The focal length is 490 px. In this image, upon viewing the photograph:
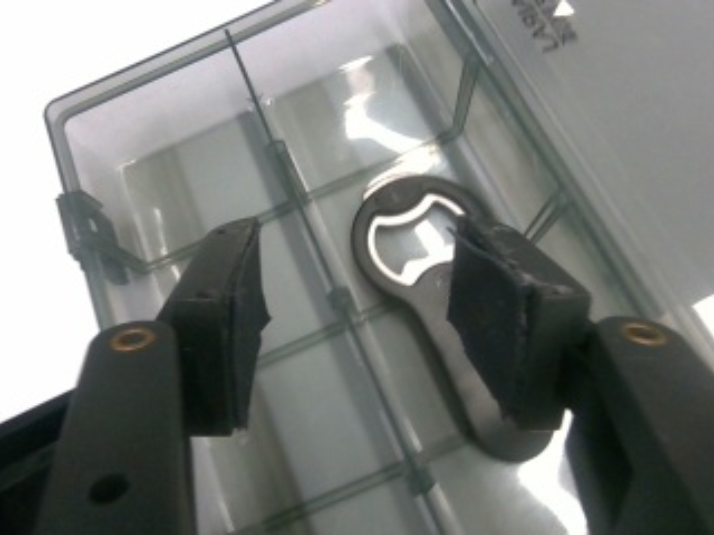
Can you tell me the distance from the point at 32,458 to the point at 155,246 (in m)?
0.123

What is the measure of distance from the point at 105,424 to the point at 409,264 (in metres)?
0.121

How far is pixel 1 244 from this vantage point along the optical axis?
0.184 metres

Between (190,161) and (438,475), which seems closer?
(438,475)

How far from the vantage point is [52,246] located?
182 millimetres

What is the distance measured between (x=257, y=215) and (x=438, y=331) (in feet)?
0.255

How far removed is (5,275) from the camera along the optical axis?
18.1cm

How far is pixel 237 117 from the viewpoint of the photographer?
7.53 inches

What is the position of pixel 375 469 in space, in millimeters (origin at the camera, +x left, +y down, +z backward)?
(-6, 64, -154)

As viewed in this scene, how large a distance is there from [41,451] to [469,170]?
0.505ft

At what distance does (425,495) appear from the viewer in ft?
0.495

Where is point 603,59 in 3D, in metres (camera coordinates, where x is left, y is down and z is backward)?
(-0.091, -0.077, -0.185)

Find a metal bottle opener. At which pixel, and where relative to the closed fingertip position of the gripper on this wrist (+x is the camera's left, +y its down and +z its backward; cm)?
(436,304), offset (-2.4, 0.5, -4.6)

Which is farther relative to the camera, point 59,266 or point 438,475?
point 59,266

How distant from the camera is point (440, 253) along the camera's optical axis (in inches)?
6.59

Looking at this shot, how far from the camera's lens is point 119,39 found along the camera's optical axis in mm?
207

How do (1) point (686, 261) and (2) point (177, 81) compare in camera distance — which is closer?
(1) point (686, 261)

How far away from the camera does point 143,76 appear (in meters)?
0.155
